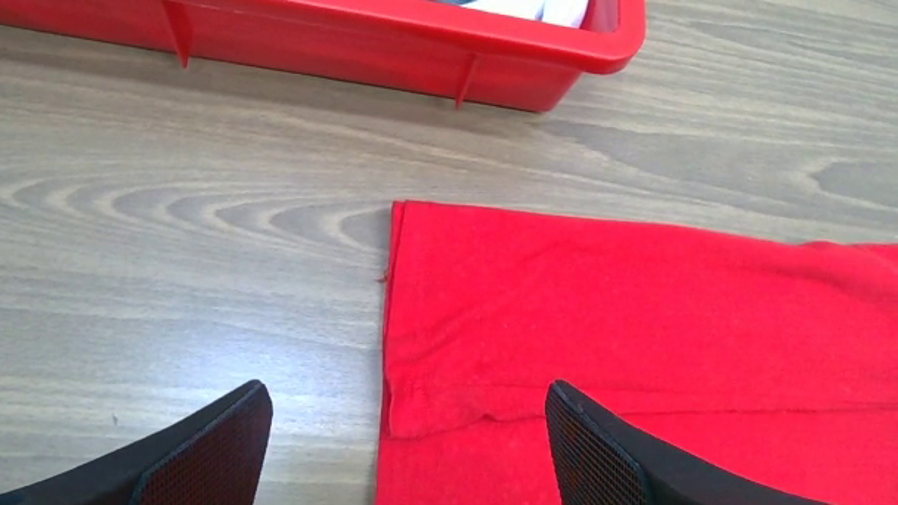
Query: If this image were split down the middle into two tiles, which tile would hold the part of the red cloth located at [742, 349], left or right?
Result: Right
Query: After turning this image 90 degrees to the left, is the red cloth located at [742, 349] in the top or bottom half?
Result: Top
